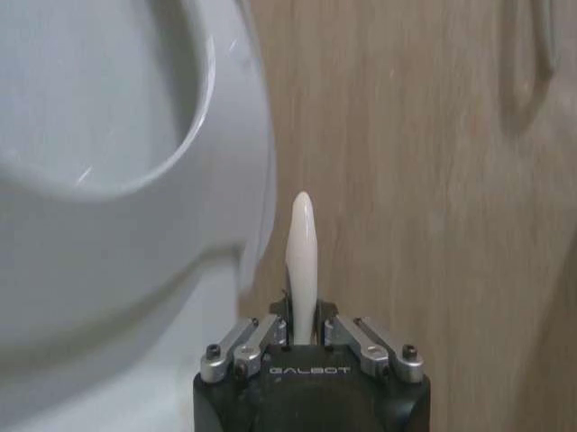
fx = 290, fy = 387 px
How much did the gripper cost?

Can't tell from the photo.

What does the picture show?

A black and silver gripper holds a smooth white stick-like object beside a glossy white fixture that looks like a toilet, against a brown wood-grain surface.

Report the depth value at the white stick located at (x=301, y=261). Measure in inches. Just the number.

6.9

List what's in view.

A gripper, a white stick-like object, a white toilet-like fixture, a wood-grain surface and part of a metal bar.

